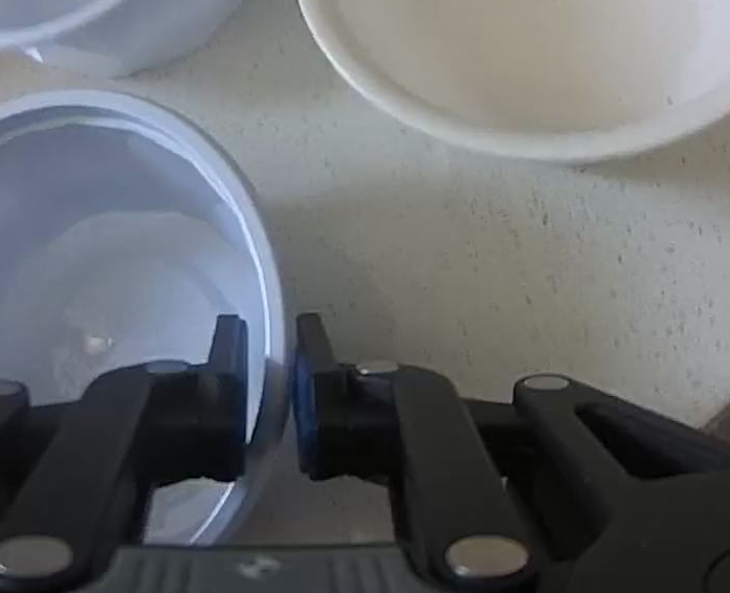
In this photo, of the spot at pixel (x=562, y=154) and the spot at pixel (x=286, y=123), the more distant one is the spot at pixel (x=286, y=123).
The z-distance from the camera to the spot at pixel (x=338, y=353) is 7.4 in.
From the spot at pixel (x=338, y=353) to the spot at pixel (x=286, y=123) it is 2.6 in.
